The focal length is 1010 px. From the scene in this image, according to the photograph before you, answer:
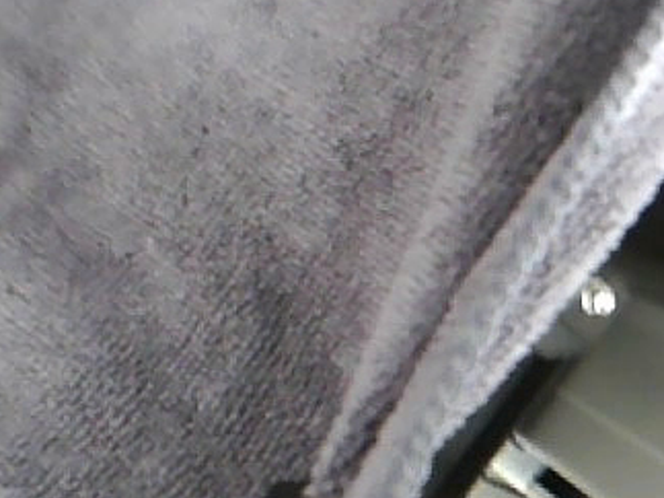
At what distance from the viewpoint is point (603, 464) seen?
13.81 inches

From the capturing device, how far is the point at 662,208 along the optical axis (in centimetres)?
24.5

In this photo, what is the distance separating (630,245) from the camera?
0.251m

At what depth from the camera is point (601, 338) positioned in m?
0.373
